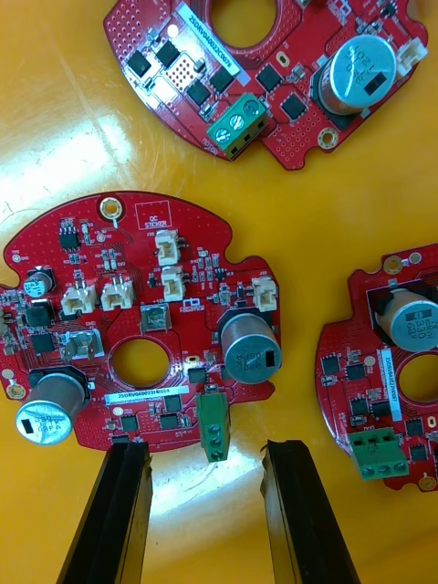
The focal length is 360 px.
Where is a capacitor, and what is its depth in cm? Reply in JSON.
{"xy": [362, 71], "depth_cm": 8.6}
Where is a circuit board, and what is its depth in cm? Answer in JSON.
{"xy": [177, 61], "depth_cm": 10.3}
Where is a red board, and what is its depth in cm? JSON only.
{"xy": [309, 37], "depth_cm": 9.9}
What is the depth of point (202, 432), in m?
0.12
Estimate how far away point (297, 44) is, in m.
0.10
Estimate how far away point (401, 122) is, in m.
0.11
